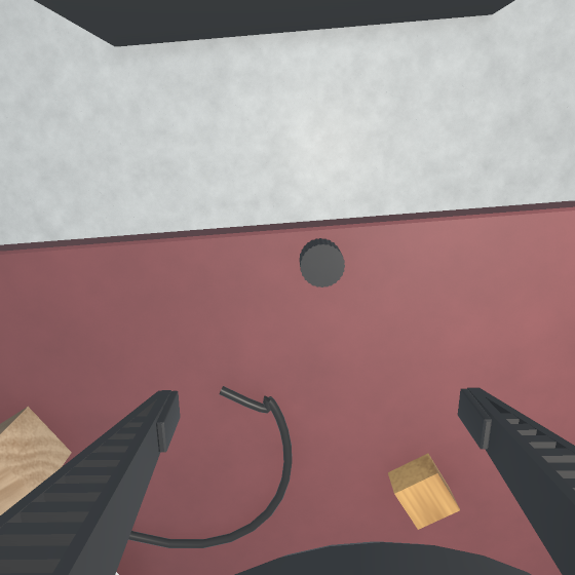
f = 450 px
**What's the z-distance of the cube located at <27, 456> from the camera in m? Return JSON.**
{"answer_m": 0.32}

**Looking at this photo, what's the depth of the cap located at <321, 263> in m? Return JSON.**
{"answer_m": 0.29}

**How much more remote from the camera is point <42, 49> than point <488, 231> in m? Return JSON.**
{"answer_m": 0.80}

